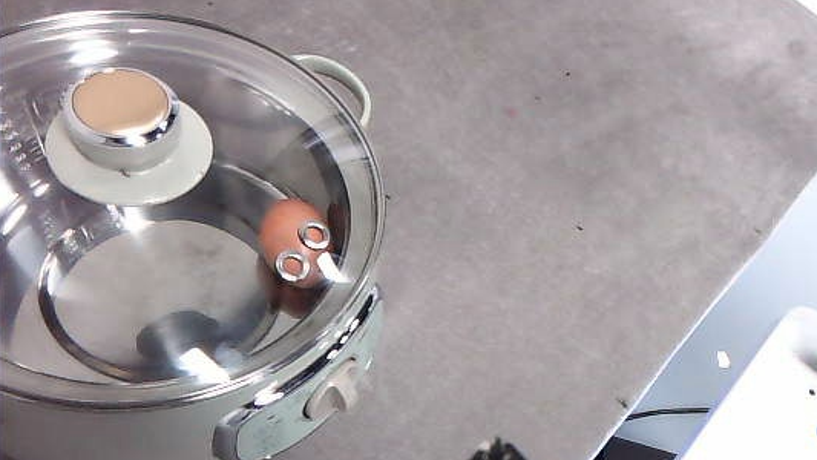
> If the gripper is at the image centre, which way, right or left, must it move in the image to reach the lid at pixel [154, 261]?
Left
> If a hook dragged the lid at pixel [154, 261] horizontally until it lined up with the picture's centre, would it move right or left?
Right
